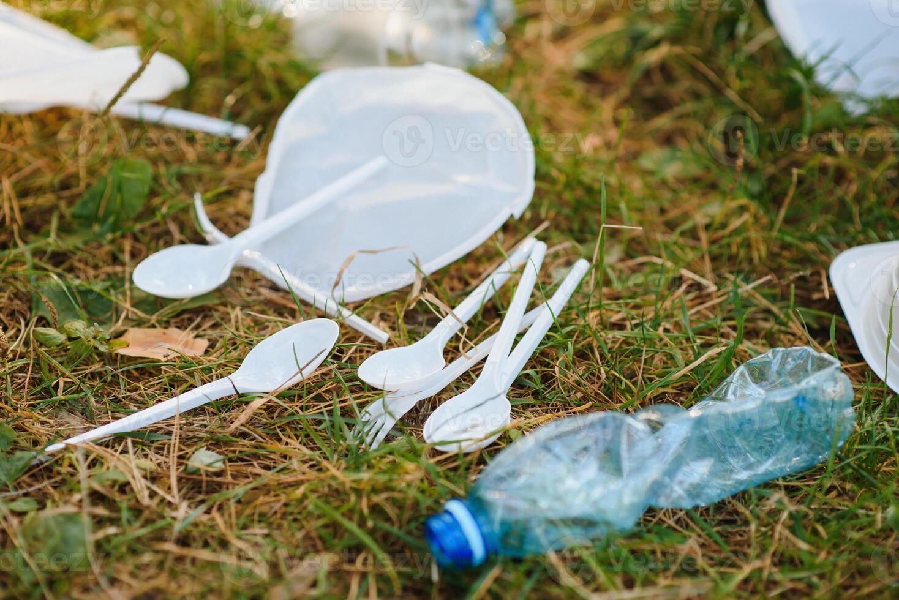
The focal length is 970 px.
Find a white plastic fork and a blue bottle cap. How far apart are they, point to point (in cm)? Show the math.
White plastic fork: pixel (406, 400), depth ≈ 46.8 cm
Blue bottle cap: pixel (455, 537), depth ≈ 39.5 cm
Difference in the image plane ≈ 5.3 cm
Depth difference = 46.8 − 39.5 = 7.3 cm
Distance = √(difference in the image plane² + depth difference²) = √(5.3² + 7.3²) = 9.0 cm
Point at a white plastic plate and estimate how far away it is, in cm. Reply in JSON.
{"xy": [417, 186], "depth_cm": 56.1}
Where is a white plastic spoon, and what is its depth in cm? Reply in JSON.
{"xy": [250, 378], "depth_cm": 47.0}
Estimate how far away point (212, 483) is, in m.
0.44
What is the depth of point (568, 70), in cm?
72.4
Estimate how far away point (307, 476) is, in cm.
43.4
